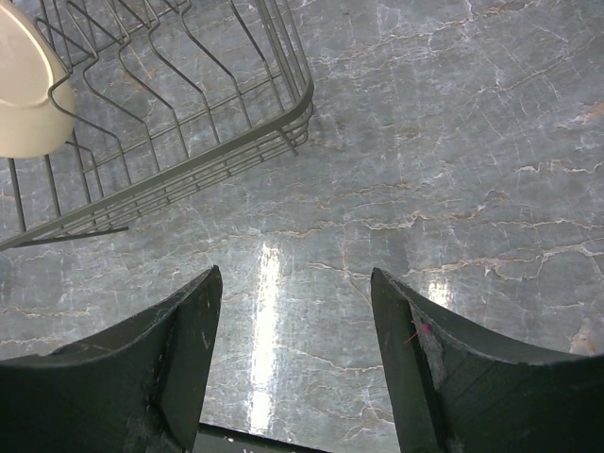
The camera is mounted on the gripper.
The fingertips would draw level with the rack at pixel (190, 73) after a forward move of 25 cm.
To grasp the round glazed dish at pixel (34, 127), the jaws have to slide left.
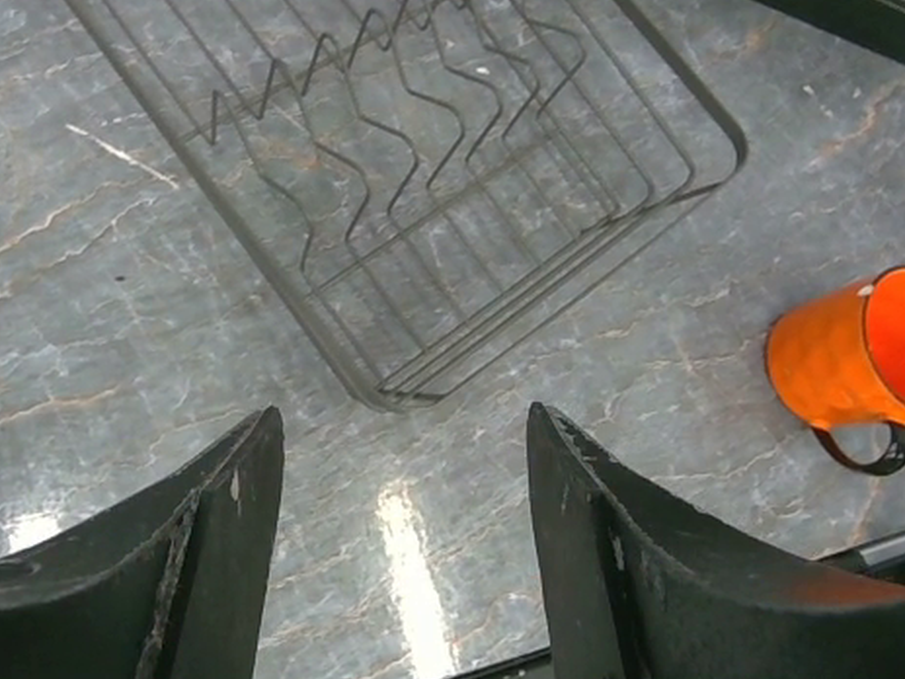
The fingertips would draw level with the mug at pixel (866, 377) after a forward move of 17 cm.
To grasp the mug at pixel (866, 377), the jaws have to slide right.
